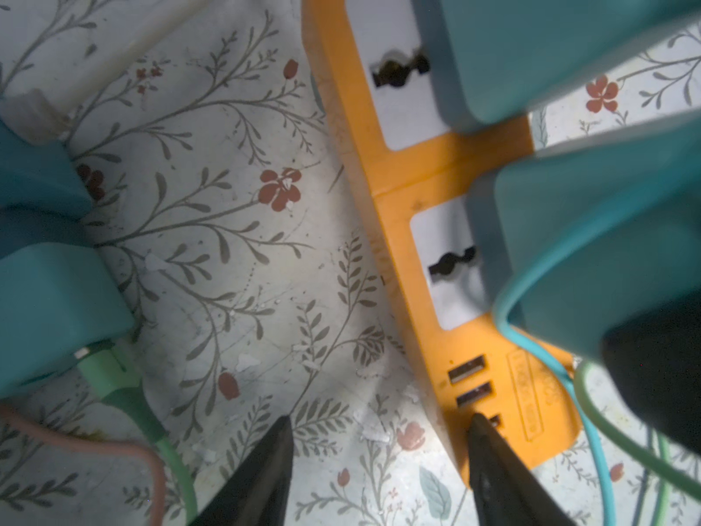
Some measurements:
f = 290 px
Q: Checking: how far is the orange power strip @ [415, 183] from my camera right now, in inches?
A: 3.1 in
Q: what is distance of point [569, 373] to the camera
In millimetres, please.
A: 90 mm
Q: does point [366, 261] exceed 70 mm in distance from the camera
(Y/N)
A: Y
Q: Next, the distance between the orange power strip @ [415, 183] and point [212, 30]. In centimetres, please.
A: 11.6 cm
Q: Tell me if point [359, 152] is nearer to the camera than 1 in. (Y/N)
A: N
